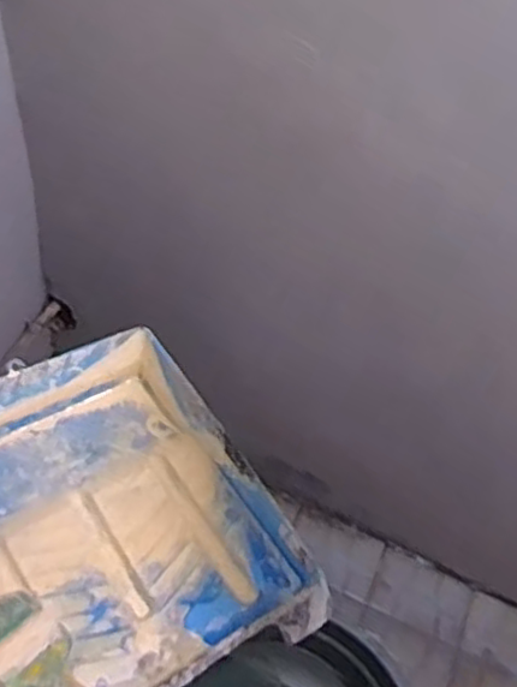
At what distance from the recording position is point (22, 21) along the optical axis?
1.041m

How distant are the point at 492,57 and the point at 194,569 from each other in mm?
886

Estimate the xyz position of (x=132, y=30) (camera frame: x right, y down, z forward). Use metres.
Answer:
(-0.188, -0.467, 1.107)

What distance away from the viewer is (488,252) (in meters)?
1.297

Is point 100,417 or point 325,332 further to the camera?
point 325,332

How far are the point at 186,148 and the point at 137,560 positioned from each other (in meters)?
0.740

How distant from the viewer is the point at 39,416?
2.765ft

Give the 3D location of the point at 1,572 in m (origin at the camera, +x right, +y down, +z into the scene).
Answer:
(-0.232, 0.206, 0.714)

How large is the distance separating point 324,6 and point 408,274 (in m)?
0.483

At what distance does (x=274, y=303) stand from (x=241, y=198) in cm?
21.2

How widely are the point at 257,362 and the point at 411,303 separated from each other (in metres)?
0.308

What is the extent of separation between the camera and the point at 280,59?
117.3 centimetres

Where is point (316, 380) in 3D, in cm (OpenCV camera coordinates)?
(11.3, 6.9, 147.3)

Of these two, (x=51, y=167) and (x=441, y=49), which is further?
(x=51, y=167)

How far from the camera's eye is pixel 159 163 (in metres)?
1.268

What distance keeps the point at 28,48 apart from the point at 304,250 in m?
0.559

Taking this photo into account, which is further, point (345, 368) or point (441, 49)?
point (345, 368)

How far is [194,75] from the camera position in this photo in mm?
1176

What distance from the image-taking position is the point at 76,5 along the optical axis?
1.051m

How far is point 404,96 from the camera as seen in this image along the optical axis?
119.8 centimetres

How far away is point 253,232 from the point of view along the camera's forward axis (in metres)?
1.337

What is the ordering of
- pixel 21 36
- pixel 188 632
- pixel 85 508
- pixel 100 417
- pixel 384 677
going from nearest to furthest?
1. pixel 188 632
2. pixel 85 508
3. pixel 100 417
4. pixel 21 36
5. pixel 384 677

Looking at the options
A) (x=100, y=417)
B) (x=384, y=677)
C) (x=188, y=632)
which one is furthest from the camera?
(x=384, y=677)
